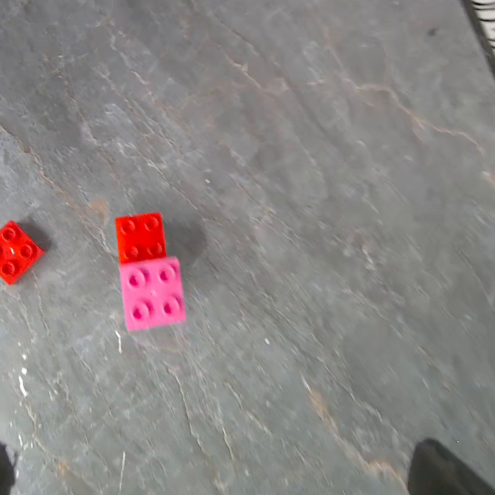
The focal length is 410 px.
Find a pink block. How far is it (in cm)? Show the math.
Position in the image: (153, 289)
Edges: (122, 297), (182, 289)
Apparent size = sqrt((182 - 122)^2 + (297 - 289)^2) = 61 px
True size: about 3.2 cm
Depth = focal length * true size / apparent size = 410 * 3.2 / 61 = 21.5 cm
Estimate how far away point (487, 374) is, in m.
0.398
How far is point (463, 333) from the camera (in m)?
0.397
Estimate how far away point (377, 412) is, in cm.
36.7
